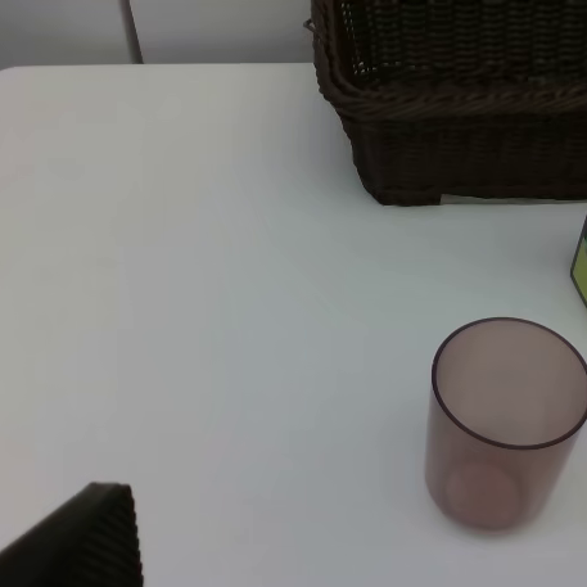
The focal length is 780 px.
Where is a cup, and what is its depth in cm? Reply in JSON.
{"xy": [513, 392], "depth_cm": 38.2}
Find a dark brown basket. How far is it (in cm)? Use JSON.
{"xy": [490, 96], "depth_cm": 45.4}
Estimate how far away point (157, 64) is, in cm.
66.3
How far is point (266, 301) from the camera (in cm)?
47.7
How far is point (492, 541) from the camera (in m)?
0.38
